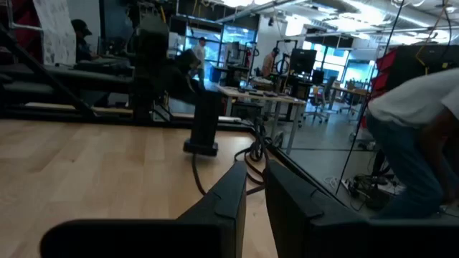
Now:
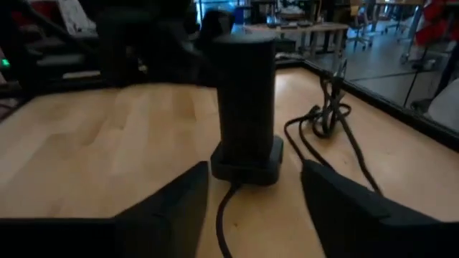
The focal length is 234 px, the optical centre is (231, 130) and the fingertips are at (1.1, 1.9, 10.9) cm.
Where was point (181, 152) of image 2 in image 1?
[123, 189]
